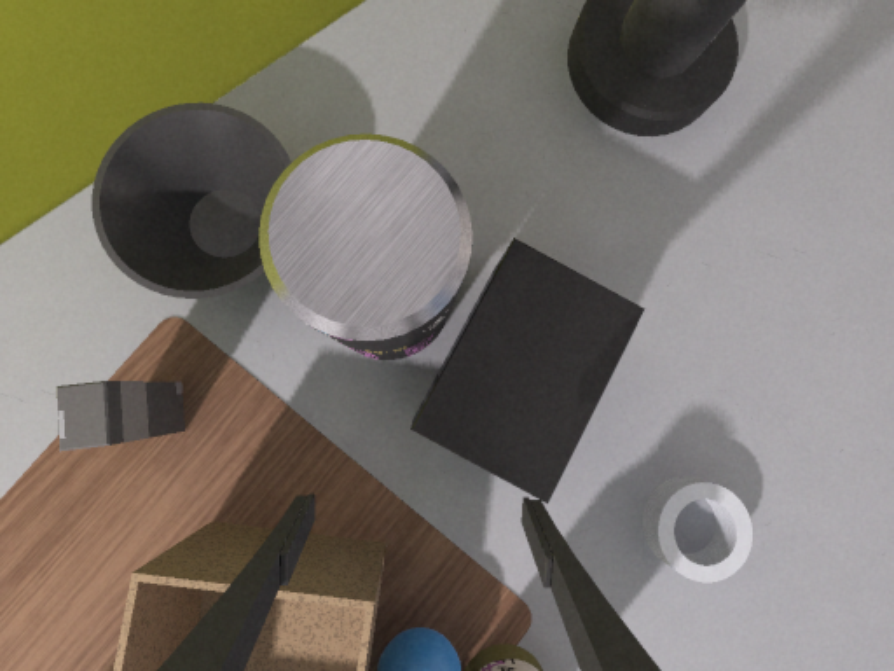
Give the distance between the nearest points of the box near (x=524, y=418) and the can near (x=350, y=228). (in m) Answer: 0.009 m
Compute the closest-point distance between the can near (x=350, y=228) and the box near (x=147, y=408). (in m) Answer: 0.081 m
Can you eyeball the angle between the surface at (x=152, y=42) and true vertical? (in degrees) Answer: 0°
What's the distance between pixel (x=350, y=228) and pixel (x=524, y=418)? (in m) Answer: 0.106 m
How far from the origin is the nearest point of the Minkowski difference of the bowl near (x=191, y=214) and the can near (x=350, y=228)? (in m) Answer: 0.014 m
